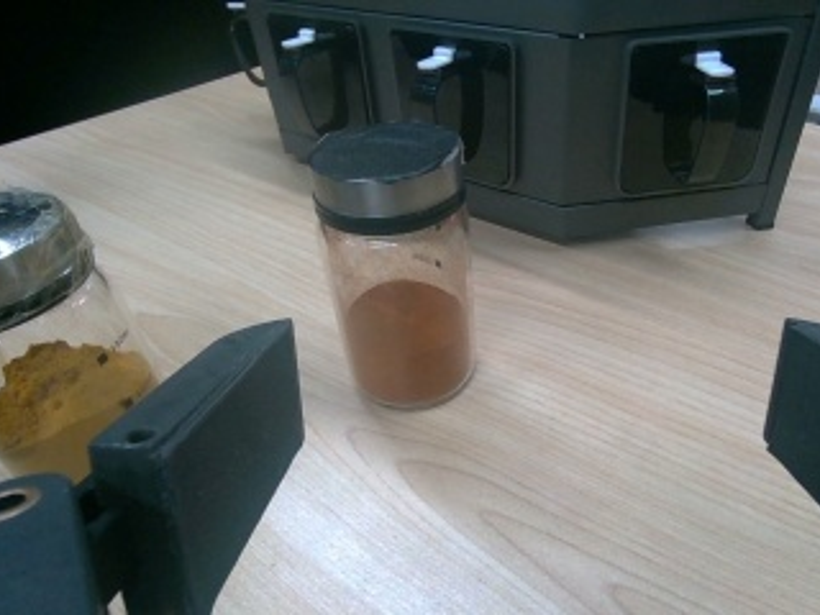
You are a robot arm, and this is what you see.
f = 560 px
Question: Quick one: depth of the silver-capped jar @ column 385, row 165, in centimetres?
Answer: 22.0cm

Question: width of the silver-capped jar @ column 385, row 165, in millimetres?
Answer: 59mm

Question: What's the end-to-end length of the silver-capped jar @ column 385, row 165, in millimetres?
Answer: 133mm

